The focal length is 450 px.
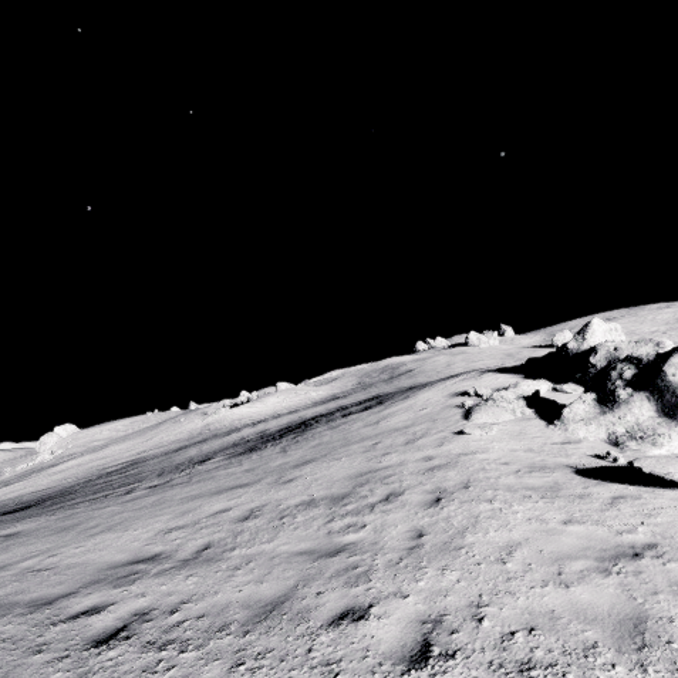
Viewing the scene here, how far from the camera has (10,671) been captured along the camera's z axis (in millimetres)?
5345

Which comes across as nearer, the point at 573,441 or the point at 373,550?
the point at 373,550

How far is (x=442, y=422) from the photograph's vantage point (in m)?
15.2

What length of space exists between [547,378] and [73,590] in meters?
18.1

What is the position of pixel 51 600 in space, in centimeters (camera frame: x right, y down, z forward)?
(-484, 444, 720)

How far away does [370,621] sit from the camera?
550cm

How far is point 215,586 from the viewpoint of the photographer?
6967 millimetres

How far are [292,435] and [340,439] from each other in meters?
4.68

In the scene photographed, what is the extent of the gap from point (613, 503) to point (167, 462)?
81.7 ft

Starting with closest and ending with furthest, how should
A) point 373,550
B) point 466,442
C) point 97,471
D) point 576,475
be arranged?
point 373,550
point 576,475
point 466,442
point 97,471

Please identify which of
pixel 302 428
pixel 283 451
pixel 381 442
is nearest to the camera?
pixel 381 442

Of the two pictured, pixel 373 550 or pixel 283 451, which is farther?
pixel 283 451

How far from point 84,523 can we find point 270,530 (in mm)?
6929

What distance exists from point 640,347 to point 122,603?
17.1 m

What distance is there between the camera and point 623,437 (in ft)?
40.6

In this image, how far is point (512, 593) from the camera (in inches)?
227

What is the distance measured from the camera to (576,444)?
1243cm

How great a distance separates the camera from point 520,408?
15.5 metres

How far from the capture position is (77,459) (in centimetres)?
4272

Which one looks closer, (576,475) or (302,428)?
(576,475)

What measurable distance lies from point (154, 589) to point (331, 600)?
3145 millimetres

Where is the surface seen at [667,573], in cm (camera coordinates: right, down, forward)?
(399, 291, 606)

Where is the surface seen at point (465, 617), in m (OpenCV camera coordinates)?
(1.42, 3.21, 5.40)
